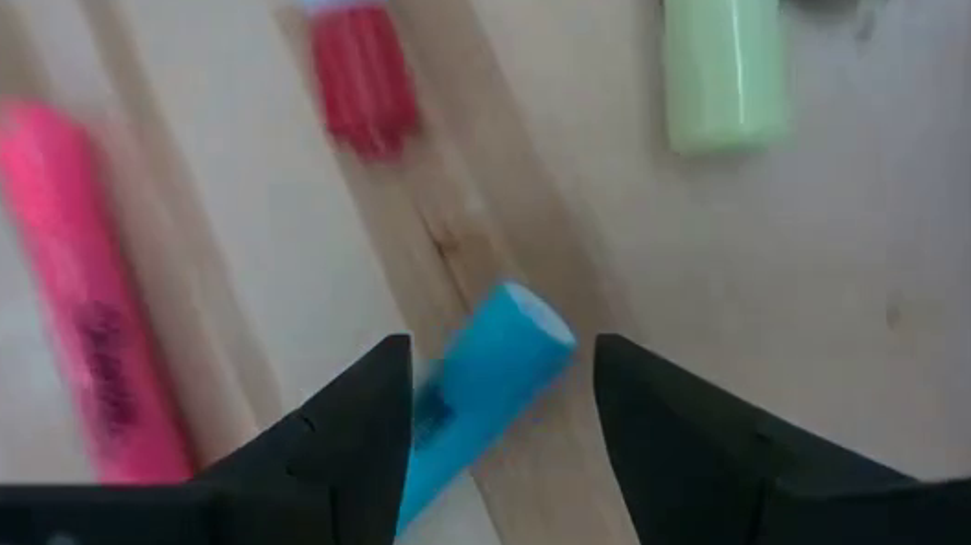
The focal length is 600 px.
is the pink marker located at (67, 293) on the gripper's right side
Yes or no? No.
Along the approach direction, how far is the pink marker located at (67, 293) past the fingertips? 2.0 cm.
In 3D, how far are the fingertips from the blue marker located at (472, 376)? 0.8 cm.
